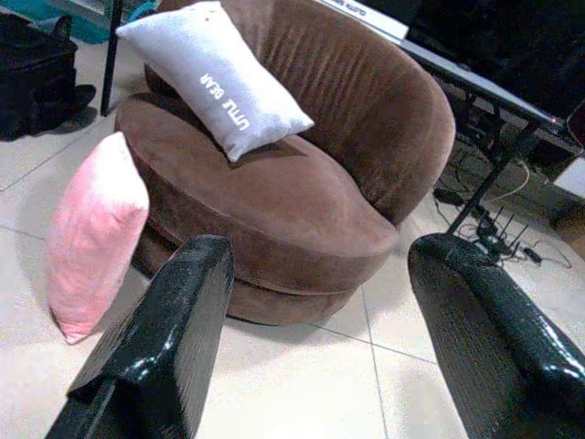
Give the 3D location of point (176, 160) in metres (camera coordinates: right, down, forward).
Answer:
(-0.244, -0.122, 0.773)

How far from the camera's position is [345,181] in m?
0.998

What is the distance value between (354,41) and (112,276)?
90.7 centimetres

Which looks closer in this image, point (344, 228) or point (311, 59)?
point (344, 228)

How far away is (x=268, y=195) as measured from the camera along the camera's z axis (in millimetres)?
781

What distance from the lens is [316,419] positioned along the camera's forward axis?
0.842 metres

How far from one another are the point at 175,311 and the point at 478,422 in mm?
61

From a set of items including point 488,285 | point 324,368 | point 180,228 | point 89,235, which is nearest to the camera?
point 488,285

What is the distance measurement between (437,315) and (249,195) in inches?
27.29

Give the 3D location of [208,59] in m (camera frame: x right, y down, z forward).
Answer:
(-0.184, -0.341, 0.798)

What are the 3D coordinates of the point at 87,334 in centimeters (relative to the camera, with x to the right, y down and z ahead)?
(-43.4, 24.0, 78.2)

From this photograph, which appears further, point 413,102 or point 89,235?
point 413,102

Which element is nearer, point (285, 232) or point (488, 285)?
point (488, 285)

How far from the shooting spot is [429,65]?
125.1 cm

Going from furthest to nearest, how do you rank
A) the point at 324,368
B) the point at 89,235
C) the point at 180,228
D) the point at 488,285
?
the point at 324,368 > the point at 180,228 > the point at 89,235 > the point at 488,285

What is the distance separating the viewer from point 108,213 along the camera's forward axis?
640mm

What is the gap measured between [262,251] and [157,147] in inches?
12.27

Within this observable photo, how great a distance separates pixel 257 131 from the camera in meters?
0.792

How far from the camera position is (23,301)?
79.2 cm

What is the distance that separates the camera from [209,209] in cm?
75.1

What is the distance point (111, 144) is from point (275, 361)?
616 millimetres

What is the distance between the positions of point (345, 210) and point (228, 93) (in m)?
0.360

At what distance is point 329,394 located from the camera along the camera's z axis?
903mm
